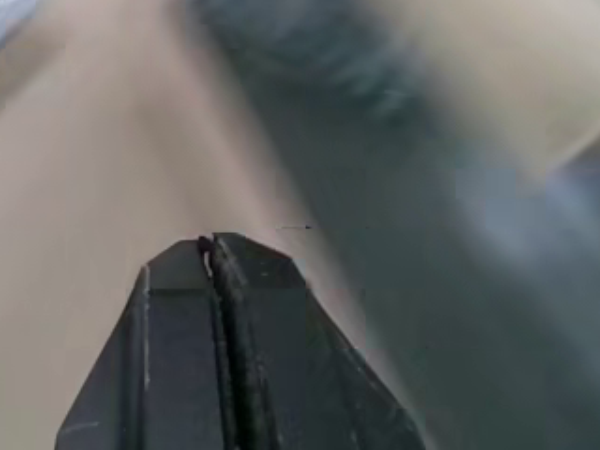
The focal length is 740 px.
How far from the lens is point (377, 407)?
0.225 feet

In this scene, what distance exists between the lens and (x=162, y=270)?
8.2cm

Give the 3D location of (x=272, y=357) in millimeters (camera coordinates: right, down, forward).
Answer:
(-3, 12, 69)

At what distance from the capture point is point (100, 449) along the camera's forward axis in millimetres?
61

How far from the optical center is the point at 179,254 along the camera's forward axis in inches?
3.48

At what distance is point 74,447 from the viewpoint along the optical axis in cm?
6.2

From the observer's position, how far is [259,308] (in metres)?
0.073

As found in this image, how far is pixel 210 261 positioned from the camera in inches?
3.44

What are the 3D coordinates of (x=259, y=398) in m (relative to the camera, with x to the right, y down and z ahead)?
(-0.004, 0.015, 0.066)

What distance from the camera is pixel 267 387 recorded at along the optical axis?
2.60 inches

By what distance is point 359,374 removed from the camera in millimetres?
71

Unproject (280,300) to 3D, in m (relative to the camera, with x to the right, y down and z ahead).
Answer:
(-0.002, 0.008, 0.075)
